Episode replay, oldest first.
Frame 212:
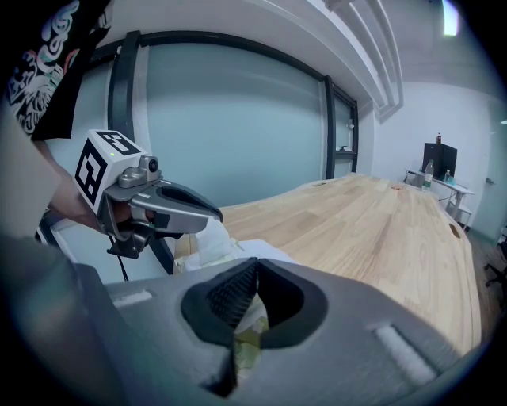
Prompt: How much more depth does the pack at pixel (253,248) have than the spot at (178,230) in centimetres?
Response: It's 5.0 cm farther away.

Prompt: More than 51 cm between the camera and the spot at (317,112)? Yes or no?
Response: Yes.

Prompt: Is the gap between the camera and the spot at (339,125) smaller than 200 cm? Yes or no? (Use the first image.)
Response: Yes.

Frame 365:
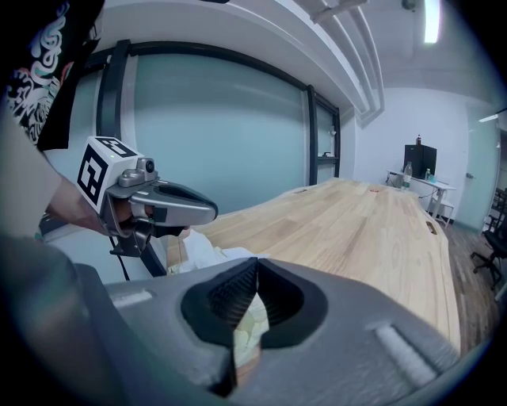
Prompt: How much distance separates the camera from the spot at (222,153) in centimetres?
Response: Around 78.8 cm.

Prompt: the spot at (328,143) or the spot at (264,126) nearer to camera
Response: That would be the spot at (264,126).

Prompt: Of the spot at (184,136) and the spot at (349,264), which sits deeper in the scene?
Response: The spot at (184,136) lies farther out.

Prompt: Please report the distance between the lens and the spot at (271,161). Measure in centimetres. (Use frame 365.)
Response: The spot at (271,161) sits about 105.3 cm away.

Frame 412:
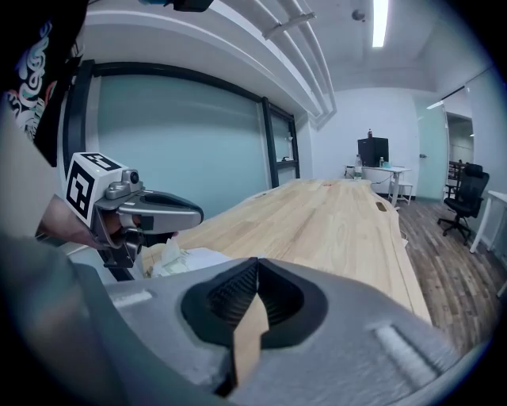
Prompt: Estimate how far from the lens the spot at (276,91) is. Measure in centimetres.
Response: Close to 112.1 cm.

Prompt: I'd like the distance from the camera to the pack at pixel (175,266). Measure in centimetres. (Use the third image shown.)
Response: Maybe 18.5 cm.

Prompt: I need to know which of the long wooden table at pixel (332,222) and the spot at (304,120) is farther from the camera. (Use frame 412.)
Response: Farther: the spot at (304,120)

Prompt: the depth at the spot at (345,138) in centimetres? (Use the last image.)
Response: Estimated at 224.3 cm.

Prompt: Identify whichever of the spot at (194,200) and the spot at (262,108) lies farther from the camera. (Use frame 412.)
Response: The farther one is the spot at (262,108).

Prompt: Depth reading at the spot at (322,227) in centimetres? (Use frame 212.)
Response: Estimated at 28.2 cm.

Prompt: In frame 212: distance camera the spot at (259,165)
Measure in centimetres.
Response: Depth: 88.6 cm.

